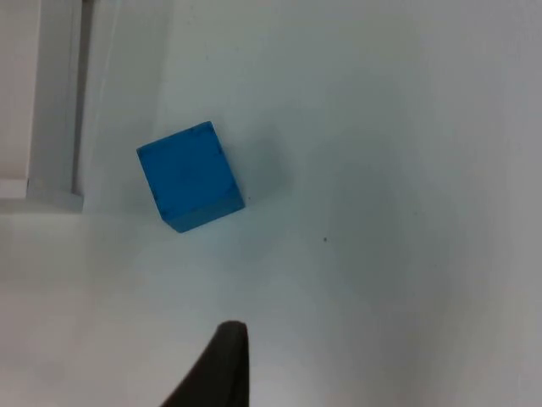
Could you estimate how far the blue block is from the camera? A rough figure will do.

The z-distance from the camera to the blue block is 31 cm.

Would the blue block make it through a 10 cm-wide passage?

yes

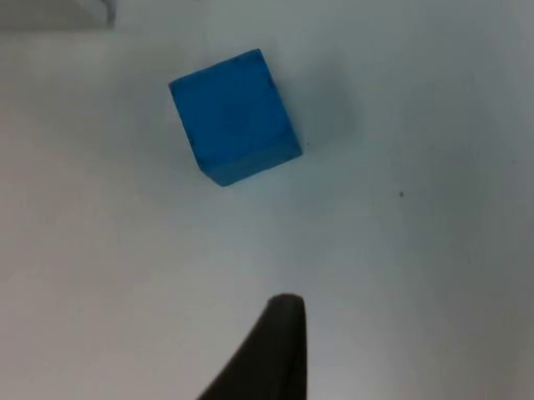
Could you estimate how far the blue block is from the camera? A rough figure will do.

The z-distance from the camera to the blue block is 31 cm.

